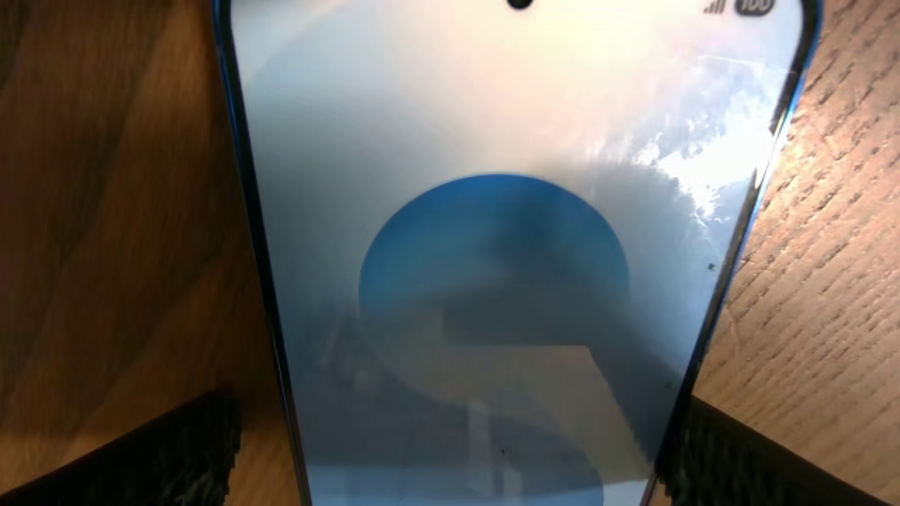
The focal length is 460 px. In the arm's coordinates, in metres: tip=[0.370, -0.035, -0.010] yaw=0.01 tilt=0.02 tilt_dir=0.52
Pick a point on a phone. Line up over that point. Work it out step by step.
Phone: pixel (508, 152)
Spot straight below the gripper: (448, 415)
Error right in the picture ≈ 0.009 m
Error up in the picture ≈ 0.055 m
Picture right, in the arm's axes = (cos(yaw), sin(yaw)) = (cos(0.01), sin(0.01)) = (1.000, 0.010)
Picture up, in the arm's axes = (-sin(yaw), cos(yaw)) = (-0.010, 1.000)
Move = error right × picture right + error up × picture up = 0.009 × (1.000, 0.010) + 0.055 × (-0.010, 1.000) = (0.008, 0.055) m
Goal = tip + move = (0.370, -0.035) + (0.008, 0.055) = (0.378, 0.020) m
Distance to move = √(0.008² + 0.055²) = 0.056 m
Lined up before the move (within 0.02 m)? 0.056 ≥ 0.02, so no
